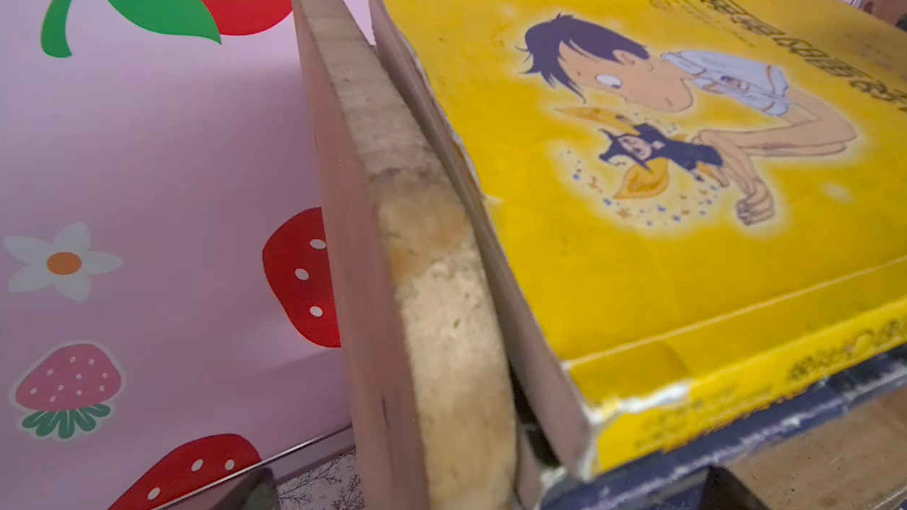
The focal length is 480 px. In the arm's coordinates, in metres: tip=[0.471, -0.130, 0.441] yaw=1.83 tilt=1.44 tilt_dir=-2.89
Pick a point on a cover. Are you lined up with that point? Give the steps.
Cover: at (750, 184)
Where the gripper would land if lowered straight down: (488, 497)
Error right in the image ≈ 0.058 m
Error up in the image ≈ 0.045 m
Image right, in the arm's axes = (cos(yaw), sin(yaw)) = (cos(1.83), sin(1.83)) = (-0.256, 0.967)
Image up, in the arm's axes = (-sin(yaw), cos(yaw)) = (-0.967, -0.256)
Move = error right · image right + error up · image up = 0.058 · (-0.256, 0.967) + 0.045 · (-0.967, -0.256) = (-0.058, 0.045) m
New position = tip + move = (0.471, -0.130) + (-0.058, 0.045) = (0.413, -0.085) m
Distance to move = √((-0.058)² + 0.045²) = 0.073 m
Lined up (within 0.02 m)? 0.073 ≥ 0.02, so no
